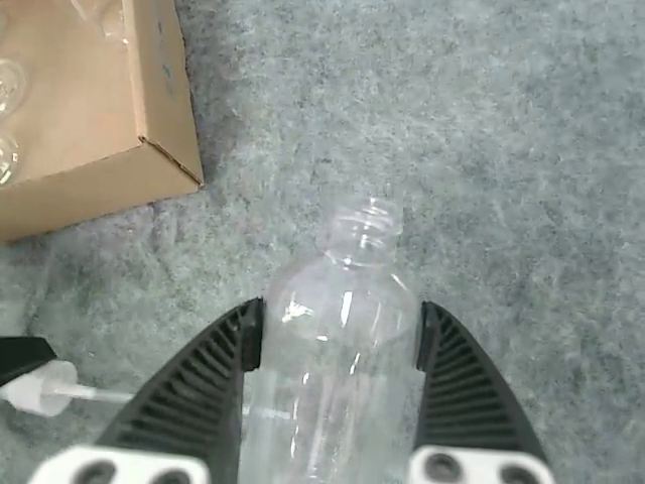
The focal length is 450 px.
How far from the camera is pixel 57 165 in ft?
0.826

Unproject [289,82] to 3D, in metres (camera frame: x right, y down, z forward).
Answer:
(-0.023, -0.088, 0.249)

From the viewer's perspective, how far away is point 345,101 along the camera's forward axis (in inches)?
9.54

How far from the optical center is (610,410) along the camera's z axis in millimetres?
189

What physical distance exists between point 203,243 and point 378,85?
0.408 feet

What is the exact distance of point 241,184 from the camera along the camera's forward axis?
0.241 metres

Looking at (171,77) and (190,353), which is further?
(171,77)

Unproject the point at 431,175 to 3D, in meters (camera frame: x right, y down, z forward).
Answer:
(0.050, -0.033, 0.227)

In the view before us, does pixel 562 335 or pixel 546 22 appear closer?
pixel 562 335

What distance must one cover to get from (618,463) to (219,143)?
0.238 m

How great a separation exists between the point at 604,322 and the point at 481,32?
159 mm

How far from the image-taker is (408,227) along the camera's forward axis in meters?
0.222

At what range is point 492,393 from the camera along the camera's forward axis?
96 millimetres

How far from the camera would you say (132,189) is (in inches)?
8.70

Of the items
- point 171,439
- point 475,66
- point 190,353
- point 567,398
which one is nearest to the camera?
point 171,439

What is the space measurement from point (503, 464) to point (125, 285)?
20.7 cm

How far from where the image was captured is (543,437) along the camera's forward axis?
7.45 inches
